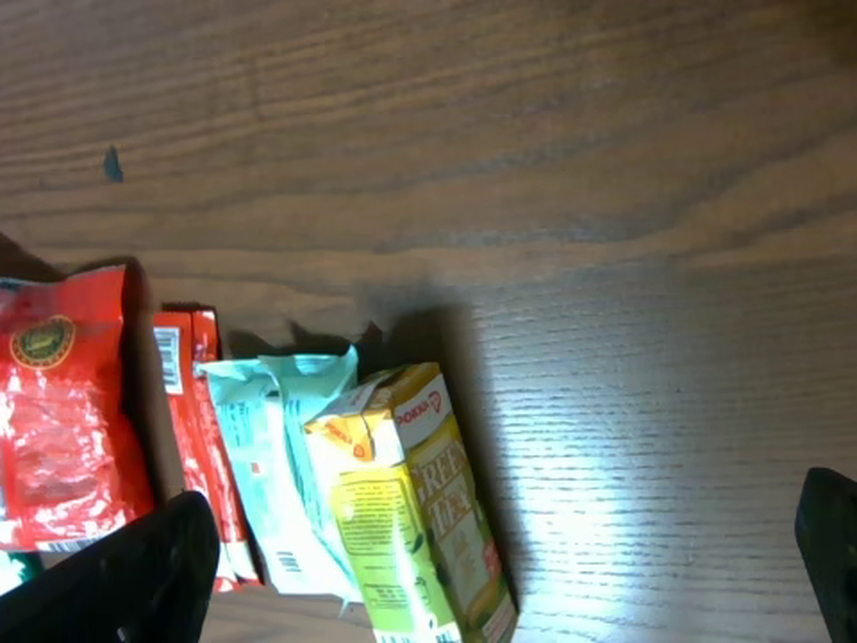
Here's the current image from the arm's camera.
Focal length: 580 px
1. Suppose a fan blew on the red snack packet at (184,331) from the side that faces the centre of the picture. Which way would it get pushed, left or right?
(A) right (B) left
B
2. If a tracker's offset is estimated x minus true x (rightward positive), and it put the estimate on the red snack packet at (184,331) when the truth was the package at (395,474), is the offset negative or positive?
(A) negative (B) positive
A
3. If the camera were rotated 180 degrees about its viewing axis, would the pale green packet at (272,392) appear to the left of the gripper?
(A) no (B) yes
A
